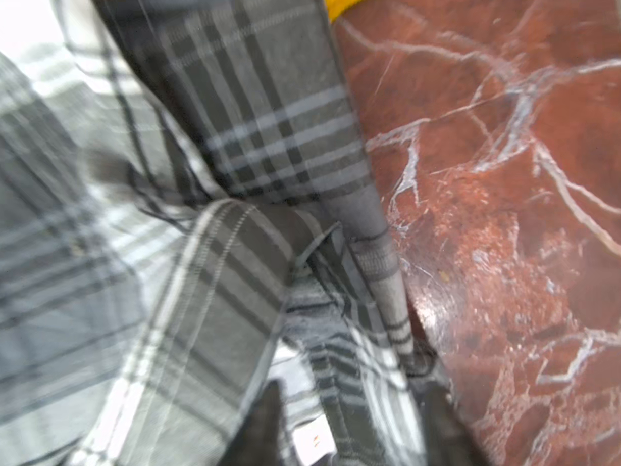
- on the wrist cam picture how far up or down is the grey plaid shirt at column 32, row 211 from where the fingers aim
- 2.9 cm up
- What distance along the pointing axis separates the jaws from the grey plaid shirt at column 32, row 211?
- Around 4.5 cm
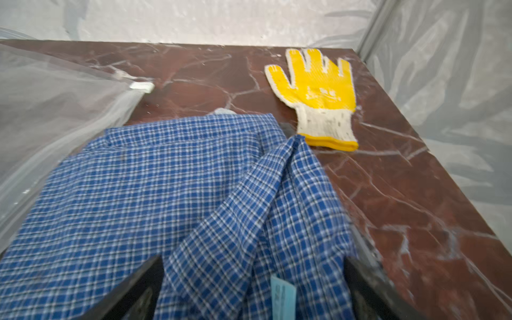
- on the wrist cam picture how far up or down is the vacuum bag at column 55, row 111 from where the fingers aim
- 3.6 cm up
- What distance along the pointing axis separates the jaws from the vacuum bag at column 55, row 111?
- Around 17.6 cm
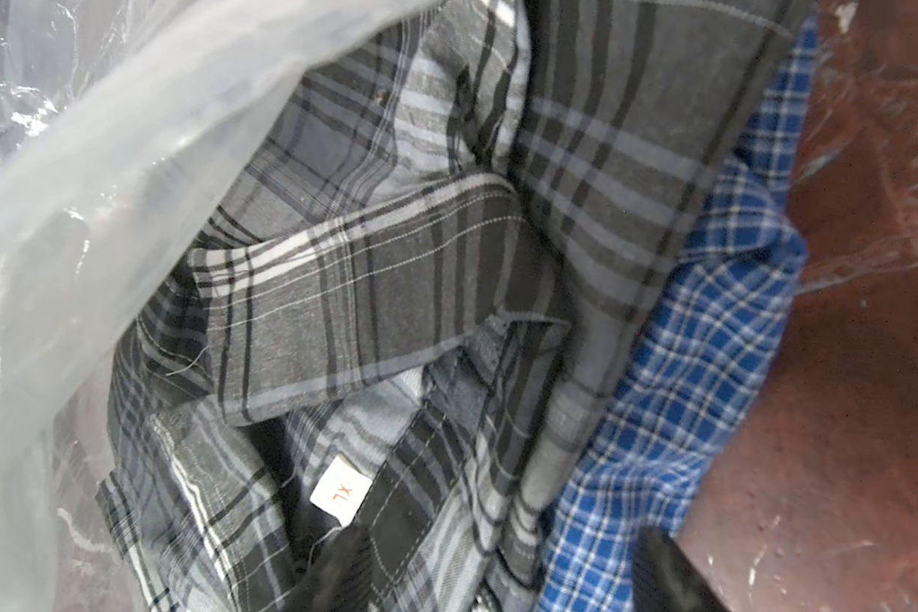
- What distance along the pointing axis separates the jaws from the XL label at column 342, row 488?
- Around 5.8 cm
